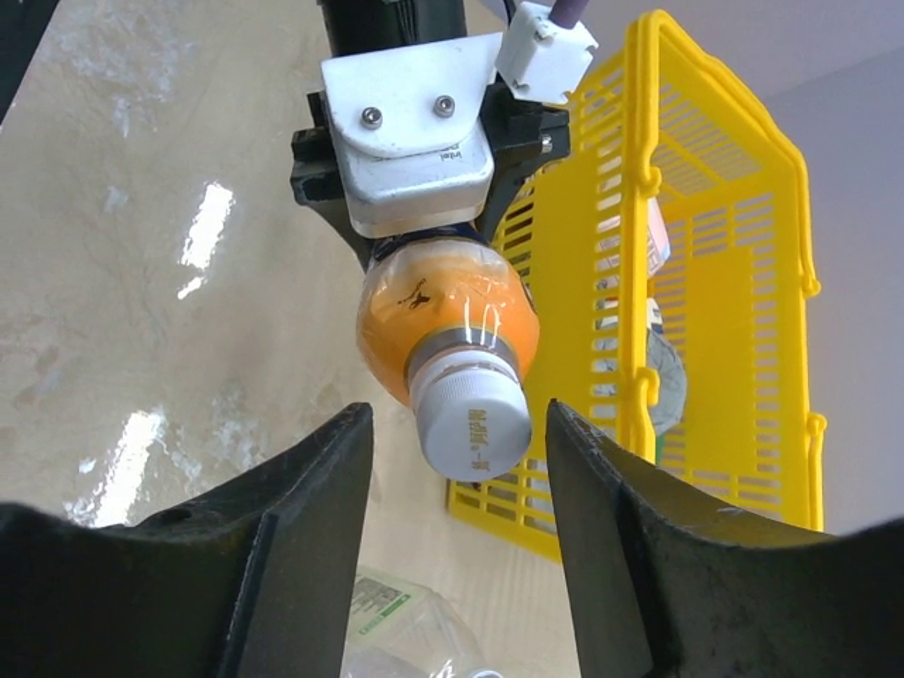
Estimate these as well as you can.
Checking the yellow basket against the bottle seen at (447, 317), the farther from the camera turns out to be the yellow basket.
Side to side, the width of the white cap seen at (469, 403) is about 3 cm.
